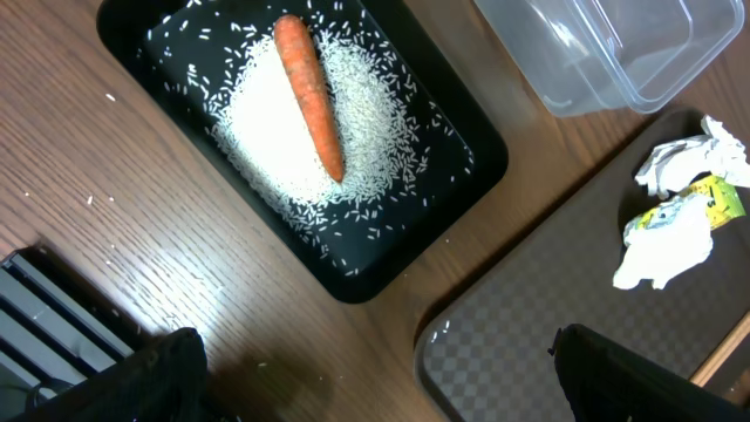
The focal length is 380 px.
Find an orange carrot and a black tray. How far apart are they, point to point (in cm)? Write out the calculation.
Orange carrot: pixel (293, 40), depth ≈ 28.0 cm
Black tray: pixel (466, 147), depth ≈ 34.4 cm
Gap in the image plane ≈ 15.8 cm
Depth gap = 34.4 - 28.0 = 6.4 cm
Distance = sqrt(gap in the image plane^2 + depth gap^2) = sqrt(15.8^2 + 6.4^2) = 17.0 cm
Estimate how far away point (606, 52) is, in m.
0.266
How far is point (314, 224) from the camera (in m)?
0.316
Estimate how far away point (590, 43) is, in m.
0.272
